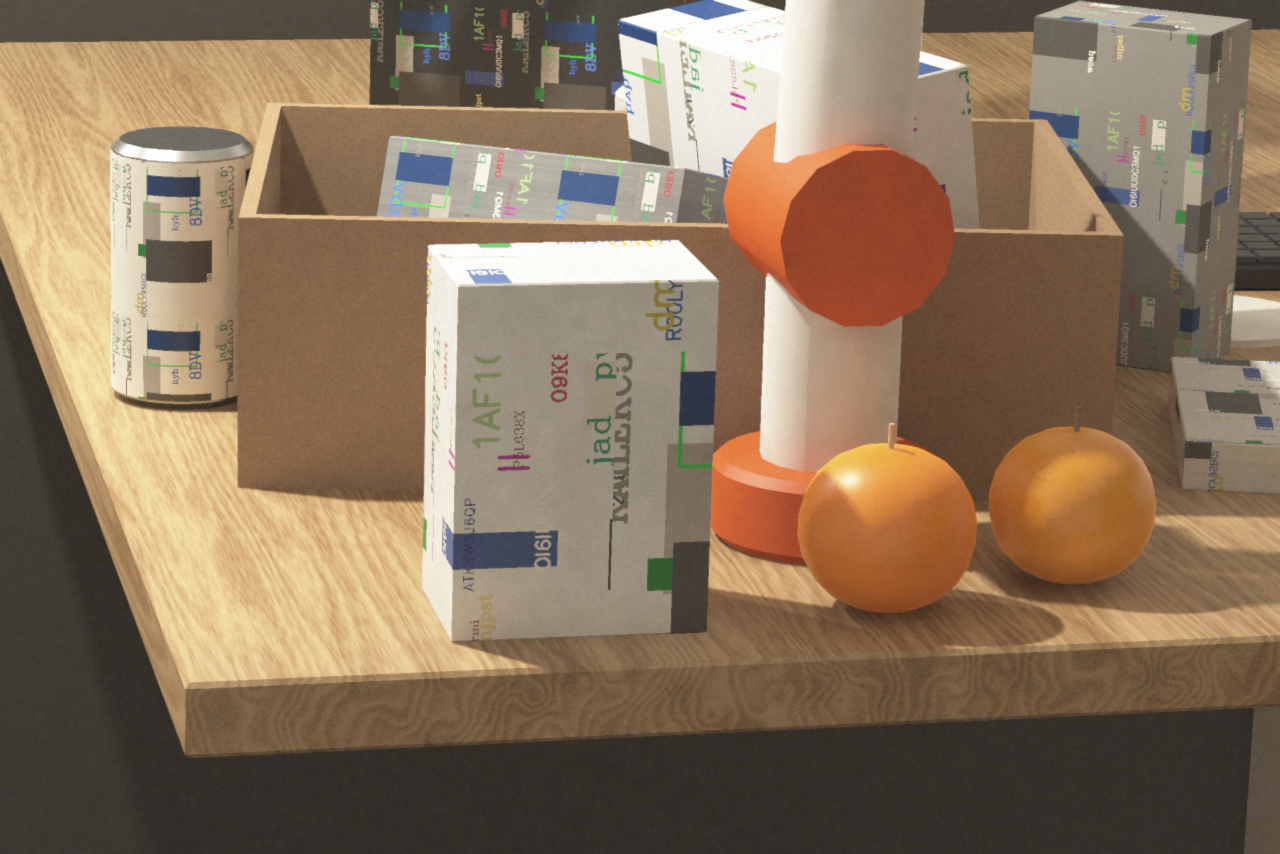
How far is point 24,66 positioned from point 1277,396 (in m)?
1.110

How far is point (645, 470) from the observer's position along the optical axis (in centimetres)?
166.8

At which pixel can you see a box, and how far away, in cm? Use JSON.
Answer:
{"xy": [568, 439], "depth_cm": 165.8}

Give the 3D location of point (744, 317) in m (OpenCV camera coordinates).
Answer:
(0.045, -0.047, 1.859)

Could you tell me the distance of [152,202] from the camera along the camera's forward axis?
196.6 centimetres

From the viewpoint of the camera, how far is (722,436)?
187.3cm

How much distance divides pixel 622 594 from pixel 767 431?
153 mm

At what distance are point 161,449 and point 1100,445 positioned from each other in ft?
1.440

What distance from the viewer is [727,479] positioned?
1796 mm

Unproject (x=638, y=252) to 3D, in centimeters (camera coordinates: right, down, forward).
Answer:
(-0.1, -6.9, 169.4)

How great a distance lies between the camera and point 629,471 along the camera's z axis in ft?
5.467

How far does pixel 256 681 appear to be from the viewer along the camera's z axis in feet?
5.312

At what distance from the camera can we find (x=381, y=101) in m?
2.435

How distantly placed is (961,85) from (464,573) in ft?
1.194

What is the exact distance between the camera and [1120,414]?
2036 millimetres

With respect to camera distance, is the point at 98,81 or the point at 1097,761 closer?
the point at 98,81

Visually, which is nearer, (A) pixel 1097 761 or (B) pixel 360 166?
(B) pixel 360 166

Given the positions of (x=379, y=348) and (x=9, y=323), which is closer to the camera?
(x=379, y=348)
